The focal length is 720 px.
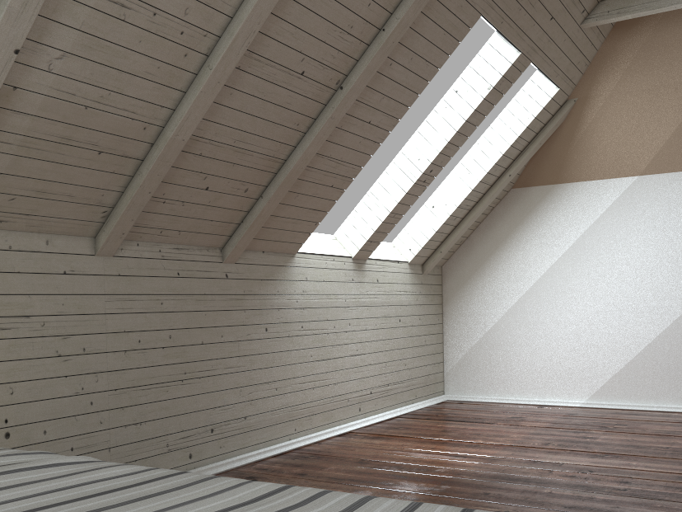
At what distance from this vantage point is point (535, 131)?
399 centimetres

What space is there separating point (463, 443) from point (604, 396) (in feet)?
4.39

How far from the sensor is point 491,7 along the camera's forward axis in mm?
2832

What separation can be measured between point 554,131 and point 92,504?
3.85m

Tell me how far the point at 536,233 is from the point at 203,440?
8.15 ft

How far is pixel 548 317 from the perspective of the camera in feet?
13.9

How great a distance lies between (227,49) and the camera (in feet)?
6.74

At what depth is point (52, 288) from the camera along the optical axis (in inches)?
85.1

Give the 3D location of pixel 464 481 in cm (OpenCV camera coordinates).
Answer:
(43, 78, 244)

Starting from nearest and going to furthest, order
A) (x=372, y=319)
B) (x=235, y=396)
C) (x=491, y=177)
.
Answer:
1. (x=235, y=396)
2. (x=372, y=319)
3. (x=491, y=177)

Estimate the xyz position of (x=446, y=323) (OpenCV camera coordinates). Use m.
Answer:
(0.67, 0.43, 4.57)

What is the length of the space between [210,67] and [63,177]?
1.66ft

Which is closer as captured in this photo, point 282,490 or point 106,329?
point 282,490

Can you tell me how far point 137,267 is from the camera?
2.45 metres

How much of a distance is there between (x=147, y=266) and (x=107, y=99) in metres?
0.69

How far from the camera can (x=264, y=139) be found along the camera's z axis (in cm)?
251

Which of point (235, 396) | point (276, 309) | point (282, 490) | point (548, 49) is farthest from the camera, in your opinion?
point (548, 49)

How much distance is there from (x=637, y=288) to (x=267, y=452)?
7.54 feet

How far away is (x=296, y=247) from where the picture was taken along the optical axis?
126 inches

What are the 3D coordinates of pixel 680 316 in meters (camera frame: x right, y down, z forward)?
(1.84, 0.32, 3.85)

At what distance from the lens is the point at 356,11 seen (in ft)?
7.73

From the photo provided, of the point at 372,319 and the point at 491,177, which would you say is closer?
the point at 372,319

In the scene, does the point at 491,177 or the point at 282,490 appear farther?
the point at 491,177
